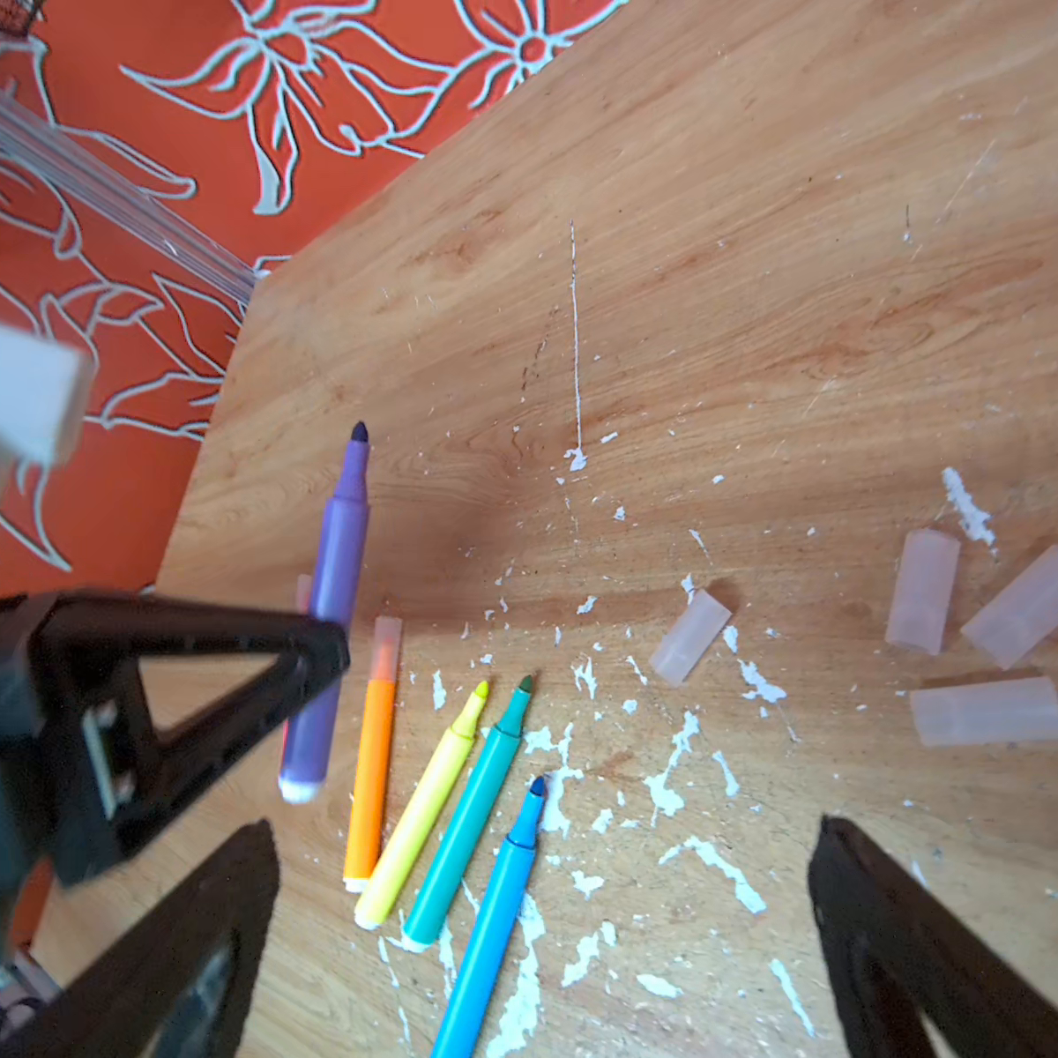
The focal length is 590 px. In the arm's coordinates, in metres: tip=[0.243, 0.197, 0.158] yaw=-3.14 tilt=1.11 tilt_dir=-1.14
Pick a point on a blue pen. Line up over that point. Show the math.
Blue pen: pixel (486, 953)
Spot straight below the gripper: (831, 857)
Gap right in the picture ≈ -0.139 m
Gap up in the picture ≈ -0.035 m
Picture right, in the arm's axes = (cos(yaw), sin(yaw)) = (cos(-3.14), sin(-3.14)) = (-1.000, -0.002)
Picture up, in the arm's axes = (-sin(yaw), cos(yaw)) = (0.002, -1.000)
Move = gap right * picture right + gap up * picture up = -0.139 * (-1.000, -0.002) + (-0.035) * (0.002, -1.000) = (0.139, 0.035) m
Target = tip + move = (0.243, 0.197) + (0.139, 0.035) = (0.382, 0.232) m
Distance to move = sqrt(0.139^2 + 0.035^2) = 0.143 m
Already lined up (within 0.02 m)? 0.143 >= 0.02, so no
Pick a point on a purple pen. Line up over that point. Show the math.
Purple pen: pixel (332, 607)
Spot straight below the gripper: (831, 857)
Gap right in the picture ≈ -0.138 m
Gap up in the picture ≈ 0.078 m
Picture right, in the arm's axes = (cos(yaw), sin(yaw)) = (cos(-3.14), sin(-3.14)) = (-1.000, -0.002)
Picture up, in the arm's axes = (-sin(yaw), cos(yaw)) = (0.002, -1.000)
Move = gap right * picture right + gap up * picture up = -0.138 * (-1.000, -0.002) + 0.078 * (0.002, -1.000) = (0.138, -0.078) m
Target = tip + move = (0.243, 0.197) + (0.138, -0.078) = (0.381, 0.119) m
Distance to move = sqrt(0.138^2 + (-0.078)^2) = 0.159 m
Already lined up (within 0.02 m)? 0.159 >= 0.02, so no
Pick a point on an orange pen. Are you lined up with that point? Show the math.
Orange pen: pixel (385, 644)
Spot straight below the gripper: (831, 857)
Gap right in the picture ≈ -0.228 m
Gap up in the picture ≈ 0.101 m
Picture right, in the arm's axes = (cos(yaw), sin(yaw)) = (cos(-3.14), sin(-3.14)) = (-1.000, -0.002)
Picture up, in the arm's axes = (-sin(yaw), cos(yaw)) = (0.002, -1.000)
Move = gap right * picture right + gap up * picture up = -0.228 * (-1.000, -0.002) + 0.101 * (0.002, -1.000) = (0.228, -0.101) m
Target = tip + move = (0.243, 0.197) + (0.228, -0.101) = (0.471, 0.096) m
Distance to move = sqrt(0.228^2 + (-0.101)^2) = 0.249 m
Lined up (within 0.02 m)? 0.249 >= 0.02, so no
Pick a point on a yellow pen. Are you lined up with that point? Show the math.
Yellow pen: pixel (450, 755)
Spot straight below the gripper: (831, 857)
Gap right in the picture ≈ -0.167 m
Gap up in the picture ≈ 0.039 m
Picture right, in the arm's axes = (cos(yaw), sin(yaw)) = (cos(-3.14), sin(-3.14)) = (-1.000, -0.002)
Picture up, in the arm's axes = (-sin(yaw), cos(yaw)) = (0.002, -1.000)
Move = gap right * picture right + gap up * picture up = -0.167 * (-1.000, -0.002) + 0.039 * (0.002, -1.000) = (0.167, -0.039) m
Target = tip + move = (0.243, 0.197) + (0.167, -0.039) = (0.410, 0.158) m
Distance to move = sqrt(0.167^2 + (-0.039)^2) = 0.171 m
Lined up (within 0.02 m)? 0.171 >= 0.02, so no
